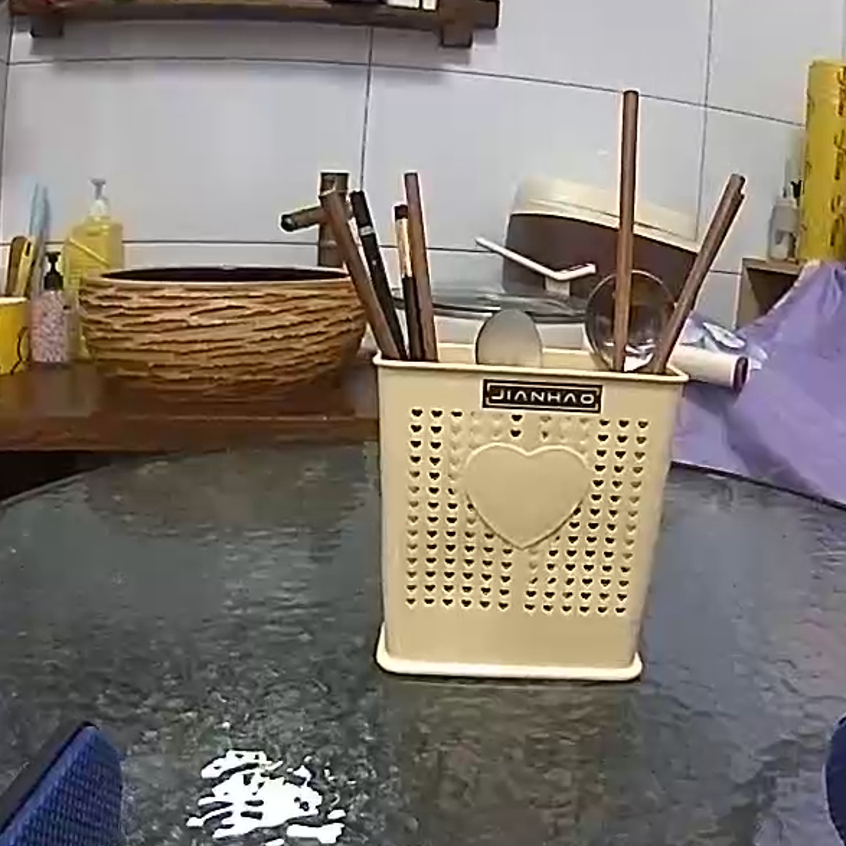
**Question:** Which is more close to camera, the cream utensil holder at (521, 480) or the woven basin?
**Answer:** The cream utensil holder

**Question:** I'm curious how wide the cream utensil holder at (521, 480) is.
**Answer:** 13.1 centimeters

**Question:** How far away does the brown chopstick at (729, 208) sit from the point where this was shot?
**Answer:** 43.4 centimeters

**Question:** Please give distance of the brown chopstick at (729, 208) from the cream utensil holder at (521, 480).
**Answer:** 18.2 centimeters

